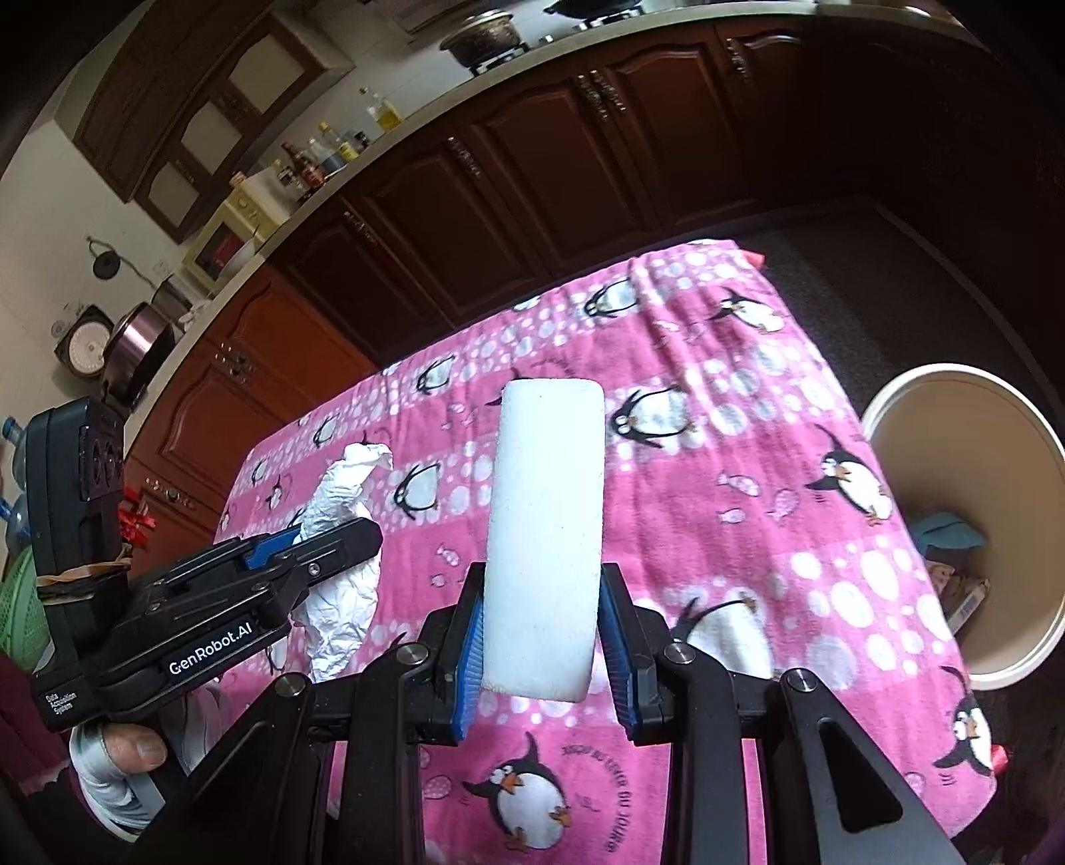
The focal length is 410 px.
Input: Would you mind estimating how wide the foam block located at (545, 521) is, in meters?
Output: 0.029 meters
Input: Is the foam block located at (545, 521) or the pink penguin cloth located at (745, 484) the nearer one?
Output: the foam block
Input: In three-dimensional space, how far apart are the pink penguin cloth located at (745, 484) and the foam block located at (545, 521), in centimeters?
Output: 13.2 centimeters
